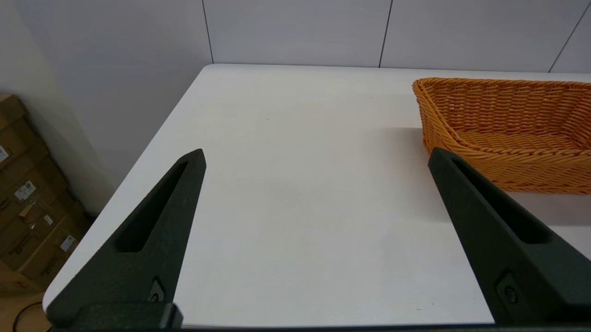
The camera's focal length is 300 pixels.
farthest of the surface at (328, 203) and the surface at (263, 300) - The surface at (328, 203).
